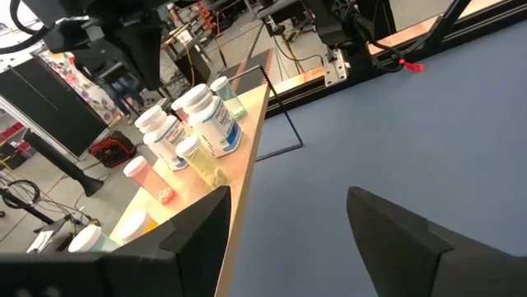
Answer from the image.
Estimate how far from the lens the small medicine bottle near (191, 151) is. I need it in cm. Number only. 26.2
Is the white bottle near (212, 123) located on the left relative to the gripper in this image? Write 1 for yes and 0 for no. 1
Left or right: which way must the jaws travel to line up with the small medicine bottle near (191, 151)? left
